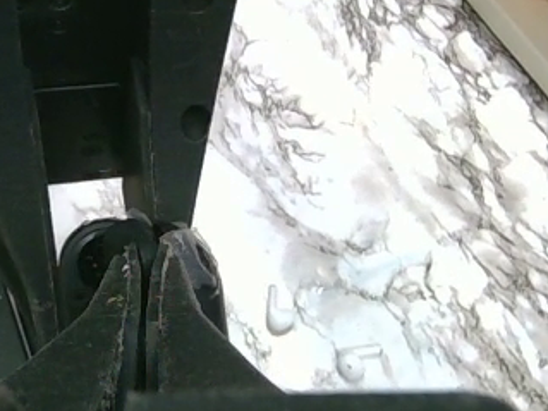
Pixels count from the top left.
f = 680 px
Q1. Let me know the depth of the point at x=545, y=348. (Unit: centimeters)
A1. It's 46.8 cm away.

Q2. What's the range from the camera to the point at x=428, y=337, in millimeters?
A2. Roughly 467 mm from the viewpoint.

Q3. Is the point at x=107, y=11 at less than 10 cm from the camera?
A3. nope

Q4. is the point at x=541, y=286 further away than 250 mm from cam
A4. yep

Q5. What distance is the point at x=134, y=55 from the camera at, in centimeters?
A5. Close to 17.0 cm.

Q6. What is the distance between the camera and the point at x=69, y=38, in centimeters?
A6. Roughly 16.5 cm from the viewpoint.

